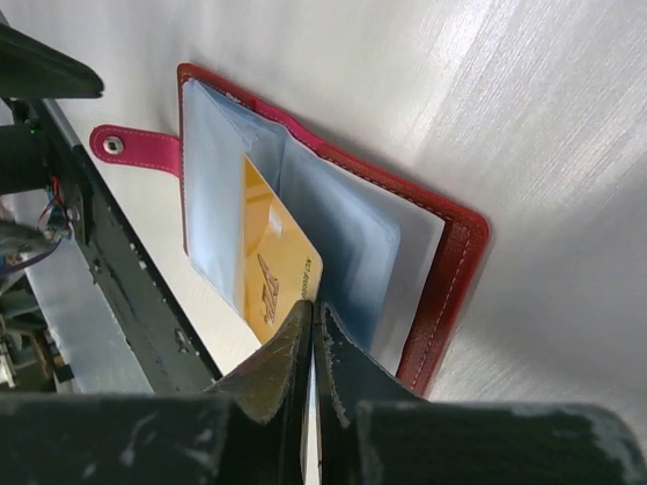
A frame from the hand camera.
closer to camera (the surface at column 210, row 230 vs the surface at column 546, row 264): the surface at column 546, row 264
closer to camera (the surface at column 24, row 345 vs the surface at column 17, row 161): the surface at column 17, row 161
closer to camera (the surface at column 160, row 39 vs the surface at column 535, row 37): the surface at column 535, row 37
